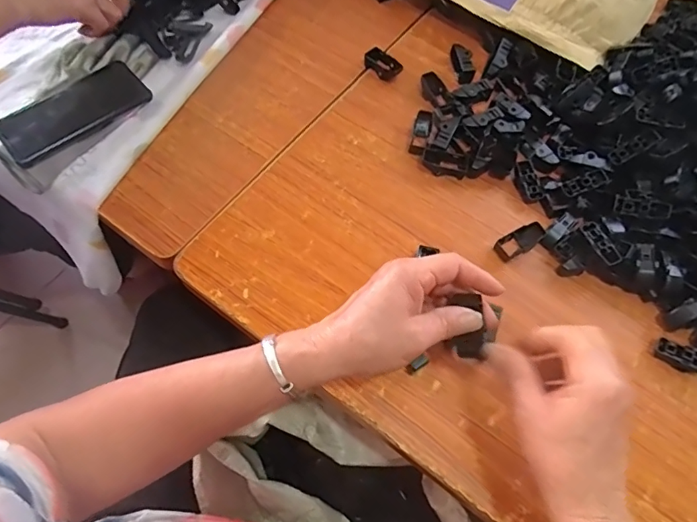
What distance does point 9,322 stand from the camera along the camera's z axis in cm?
100.5

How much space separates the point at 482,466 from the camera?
1.339ft

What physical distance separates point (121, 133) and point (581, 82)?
1.727 ft

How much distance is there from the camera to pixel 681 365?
0.44 metres

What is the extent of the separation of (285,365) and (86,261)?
32.6 cm

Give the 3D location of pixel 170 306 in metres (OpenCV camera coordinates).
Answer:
(-0.223, 0.057, 0.601)

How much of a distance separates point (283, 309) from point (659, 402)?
13.85 inches

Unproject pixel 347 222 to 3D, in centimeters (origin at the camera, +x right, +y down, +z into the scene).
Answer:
(-0.1, -4.1, 50.6)

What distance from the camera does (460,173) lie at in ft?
1.74

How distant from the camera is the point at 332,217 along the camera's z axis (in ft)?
1.67

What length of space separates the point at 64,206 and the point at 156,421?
324 millimetres

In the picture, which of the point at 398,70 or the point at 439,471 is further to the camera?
the point at 398,70

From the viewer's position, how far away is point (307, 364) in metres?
0.34

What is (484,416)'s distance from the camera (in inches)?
16.78

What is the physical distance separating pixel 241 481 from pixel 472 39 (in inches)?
23.43

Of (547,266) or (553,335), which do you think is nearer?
(553,335)

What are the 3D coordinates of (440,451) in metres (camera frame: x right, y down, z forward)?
(0.080, 0.165, 0.414)

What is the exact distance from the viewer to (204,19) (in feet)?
2.05

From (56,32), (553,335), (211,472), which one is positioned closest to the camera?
(553,335)

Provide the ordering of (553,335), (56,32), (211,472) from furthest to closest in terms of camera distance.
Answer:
(56,32)
(211,472)
(553,335)

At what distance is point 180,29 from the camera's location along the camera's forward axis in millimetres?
601

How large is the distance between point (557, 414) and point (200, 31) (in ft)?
1.92

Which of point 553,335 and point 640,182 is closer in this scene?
point 553,335
